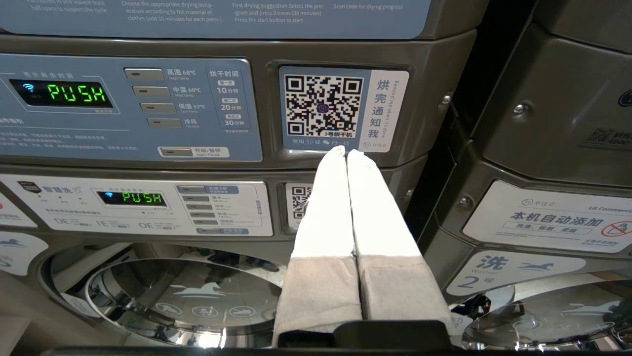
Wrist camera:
> What is the distance between the spot at pixel (126, 311) and the spot at pixel (31, 234), measured point to point, in millimeters?
312 millimetres
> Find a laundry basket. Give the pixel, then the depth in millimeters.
I don't see the laundry basket anywhere in the frame.
> Where in the image do you see a QR sticker, and how far from the camera (in millimeters)?
(323, 107), 266 millimetres
